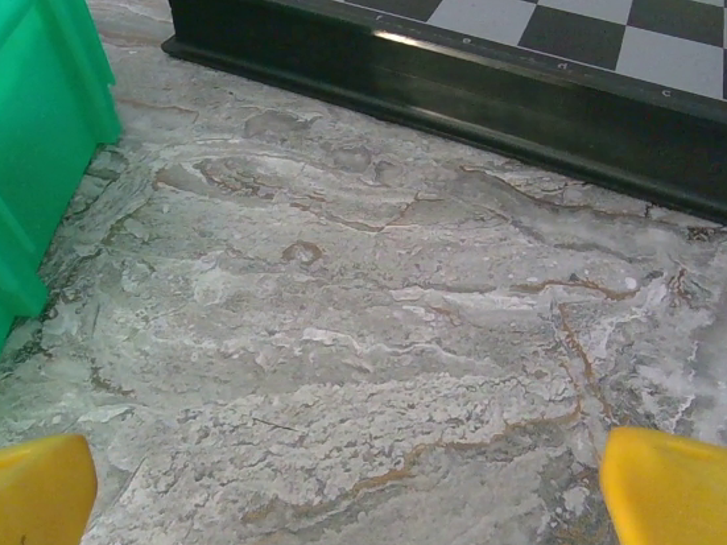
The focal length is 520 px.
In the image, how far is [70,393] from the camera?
16.0cm

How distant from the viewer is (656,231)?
21.2 centimetres

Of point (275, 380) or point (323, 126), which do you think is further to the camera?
point (323, 126)

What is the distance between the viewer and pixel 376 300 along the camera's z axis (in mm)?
186

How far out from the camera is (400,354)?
0.17m

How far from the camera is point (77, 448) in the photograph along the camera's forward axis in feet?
0.29

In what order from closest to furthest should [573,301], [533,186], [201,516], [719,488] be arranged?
[719,488], [201,516], [573,301], [533,186]

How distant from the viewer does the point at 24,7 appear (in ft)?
0.50

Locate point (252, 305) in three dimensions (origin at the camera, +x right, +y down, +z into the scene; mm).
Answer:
(-40, 12, 183)

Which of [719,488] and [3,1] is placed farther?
[3,1]

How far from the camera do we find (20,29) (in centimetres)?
15.4

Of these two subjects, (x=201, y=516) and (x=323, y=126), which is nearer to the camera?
(x=201, y=516)

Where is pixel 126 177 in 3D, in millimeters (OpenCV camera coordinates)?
(-102, -41, 217)

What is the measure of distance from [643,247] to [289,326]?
142 mm

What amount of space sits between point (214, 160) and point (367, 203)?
7.2cm

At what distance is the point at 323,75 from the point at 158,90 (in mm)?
84

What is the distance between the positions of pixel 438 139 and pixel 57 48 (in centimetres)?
15.8

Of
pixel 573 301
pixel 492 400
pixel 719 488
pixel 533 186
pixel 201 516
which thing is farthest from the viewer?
pixel 533 186

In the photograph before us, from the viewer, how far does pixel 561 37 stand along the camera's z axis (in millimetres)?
219

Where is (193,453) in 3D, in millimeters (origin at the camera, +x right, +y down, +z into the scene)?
(-51, 54, 152)

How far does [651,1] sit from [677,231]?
114mm

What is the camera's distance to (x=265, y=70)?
10.03 inches

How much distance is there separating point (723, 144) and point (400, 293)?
0.14 metres
